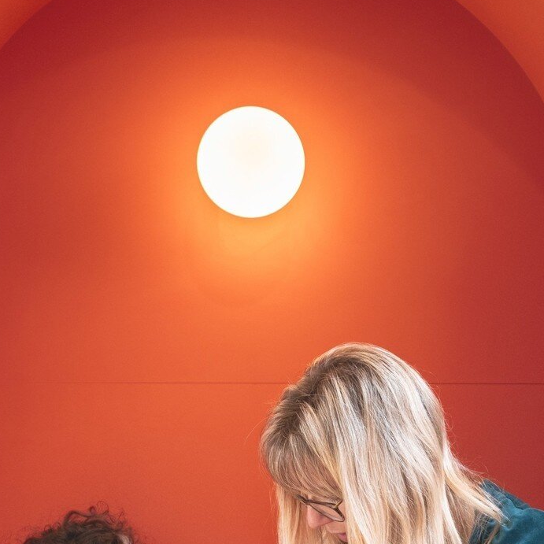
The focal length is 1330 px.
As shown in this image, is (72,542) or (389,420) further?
(72,542)

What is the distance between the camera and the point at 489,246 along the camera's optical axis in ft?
10.5

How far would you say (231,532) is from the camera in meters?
3.15

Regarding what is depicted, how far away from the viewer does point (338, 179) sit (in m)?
3.23

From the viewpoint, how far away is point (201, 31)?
3.27 meters

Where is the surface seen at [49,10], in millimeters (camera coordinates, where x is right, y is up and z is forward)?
(-541, 636, 3265)

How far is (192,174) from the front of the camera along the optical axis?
323cm

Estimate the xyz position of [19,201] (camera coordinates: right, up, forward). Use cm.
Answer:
(-61, 17, 322)

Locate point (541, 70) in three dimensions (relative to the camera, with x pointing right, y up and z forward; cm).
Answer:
(62, 46, 307)

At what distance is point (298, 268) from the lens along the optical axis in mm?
3215

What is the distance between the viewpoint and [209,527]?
3.15 meters

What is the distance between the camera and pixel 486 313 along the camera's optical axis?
126 inches

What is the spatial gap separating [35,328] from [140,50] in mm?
722

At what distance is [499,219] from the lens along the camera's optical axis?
322cm

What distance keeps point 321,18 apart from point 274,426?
121 centimetres

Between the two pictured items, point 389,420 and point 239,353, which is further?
point 239,353

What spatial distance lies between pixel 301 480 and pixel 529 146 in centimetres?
119

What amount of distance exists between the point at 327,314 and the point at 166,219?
0.45 metres

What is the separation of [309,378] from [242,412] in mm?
690

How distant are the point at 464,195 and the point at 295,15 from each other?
603 mm
